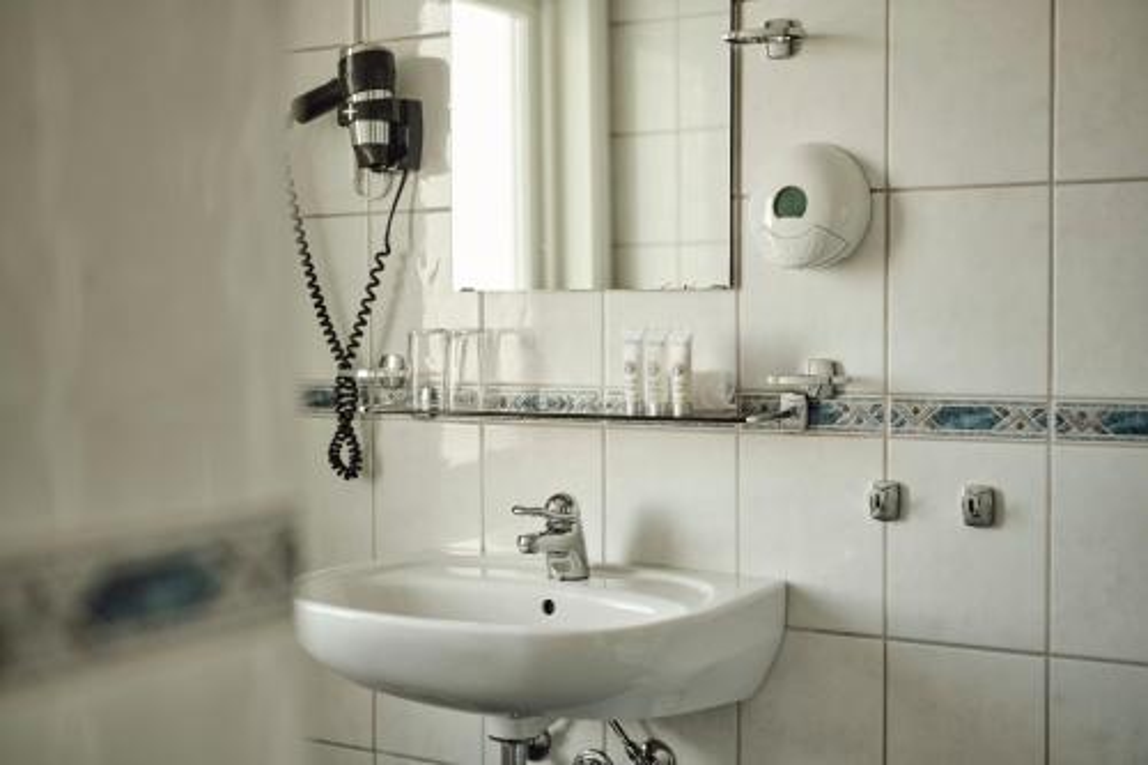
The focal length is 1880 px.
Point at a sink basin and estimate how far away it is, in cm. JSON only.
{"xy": [543, 637], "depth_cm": 196.0}
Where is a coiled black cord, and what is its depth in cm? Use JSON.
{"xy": [343, 350], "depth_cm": 252.6}
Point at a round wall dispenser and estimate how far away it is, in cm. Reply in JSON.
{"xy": [811, 207], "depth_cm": 211.8}
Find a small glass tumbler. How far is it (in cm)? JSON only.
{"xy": [430, 368], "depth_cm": 244.8}
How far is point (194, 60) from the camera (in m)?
0.96
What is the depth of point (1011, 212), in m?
2.09
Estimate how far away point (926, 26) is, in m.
2.12
